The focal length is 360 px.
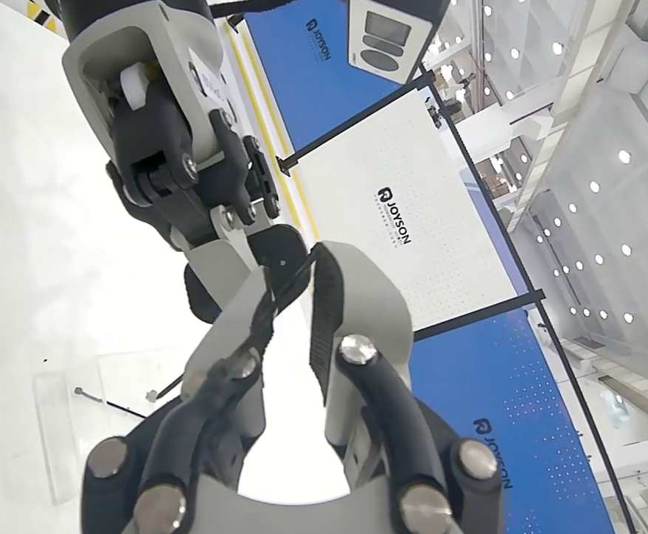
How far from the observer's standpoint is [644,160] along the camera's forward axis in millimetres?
3110

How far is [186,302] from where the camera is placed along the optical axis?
1.351ft

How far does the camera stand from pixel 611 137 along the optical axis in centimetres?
335.7

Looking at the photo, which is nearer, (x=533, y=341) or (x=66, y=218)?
(x=66, y=218)

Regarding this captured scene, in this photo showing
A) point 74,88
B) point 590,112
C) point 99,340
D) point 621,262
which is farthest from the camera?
point 621,262

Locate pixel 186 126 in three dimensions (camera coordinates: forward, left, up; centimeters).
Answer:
(11.4, 4.6, 4.7)

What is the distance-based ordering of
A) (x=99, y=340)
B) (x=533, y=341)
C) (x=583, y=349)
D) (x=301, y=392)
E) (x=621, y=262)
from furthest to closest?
(x=583, y=349)
(x=621, y=262)
(x=533, y=341)
(x=301, y=392)
(x=99, y=340)

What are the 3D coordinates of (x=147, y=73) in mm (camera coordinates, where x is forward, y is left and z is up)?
(114, 61, 67)

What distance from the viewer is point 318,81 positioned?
1696 mm

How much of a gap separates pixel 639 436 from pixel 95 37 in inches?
213.35

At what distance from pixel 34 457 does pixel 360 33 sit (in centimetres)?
32.0

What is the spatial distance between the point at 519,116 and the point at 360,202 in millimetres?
2774

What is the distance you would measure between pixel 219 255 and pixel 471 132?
3.878 meters

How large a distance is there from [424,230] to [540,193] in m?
4.482

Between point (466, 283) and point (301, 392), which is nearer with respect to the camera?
point (301, 392)

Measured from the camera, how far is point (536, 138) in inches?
141.36

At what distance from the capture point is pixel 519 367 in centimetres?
140.2

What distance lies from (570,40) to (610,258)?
2.800 m

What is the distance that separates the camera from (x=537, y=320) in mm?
1383

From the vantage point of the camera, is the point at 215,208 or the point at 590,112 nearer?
the point at 215,208

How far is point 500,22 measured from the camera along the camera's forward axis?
359.0cm

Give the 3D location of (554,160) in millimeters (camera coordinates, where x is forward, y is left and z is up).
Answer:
(4208, -2758, 1285)

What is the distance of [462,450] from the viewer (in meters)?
0.068
